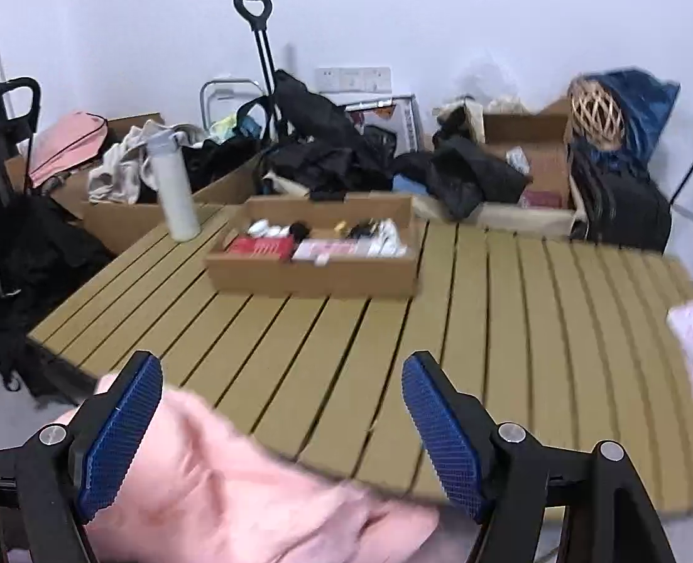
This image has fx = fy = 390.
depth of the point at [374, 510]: 0.336 m
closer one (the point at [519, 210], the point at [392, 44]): the point at [519, 210]
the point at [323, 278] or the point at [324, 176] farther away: the point at [324, 176]
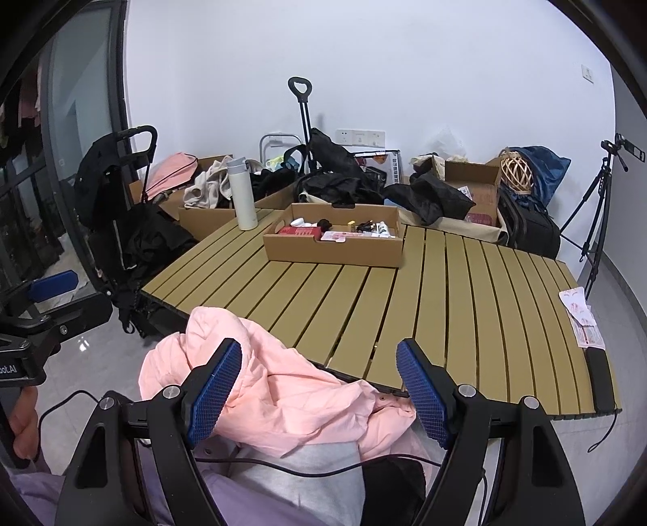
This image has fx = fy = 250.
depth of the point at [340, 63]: 0.913 m
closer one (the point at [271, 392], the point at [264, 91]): the point at [271, 392]
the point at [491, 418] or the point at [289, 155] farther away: the point at [289, 155]
